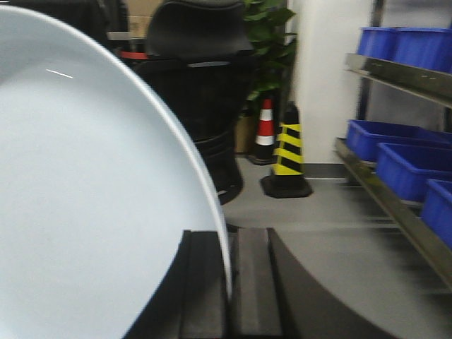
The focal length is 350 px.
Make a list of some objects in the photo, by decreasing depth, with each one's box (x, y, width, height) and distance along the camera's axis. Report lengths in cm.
1. red white traffic cone: [248, 99, 27, 66]; 286.9 cm
2. yellow black traffic cone: [261, 102, 52, 96]; 234.6 cm
3. blue plastic bin: [346, 120, 105, 42]; 198.3 cm
4. blue plastic bin: [357, 27, 41, 33]; 179.2 cm
5. blue plastic bin: [376, 143, 76, 59]; 151.3 cm
6. blue plastic bin: [393, 28, 59, 44]; 132.6 cm
7. metal shelf rack: [346, 54, 106, 54]; 129.5 cm
8. blue plastic bin: [421, 179, 31, 70]; 129.0 cm
9. black office chair: [134, 0, 122, 204]; 127.8 cm
10. metal shelf rack: [335, 138, 117, 151]; 122.4 cm

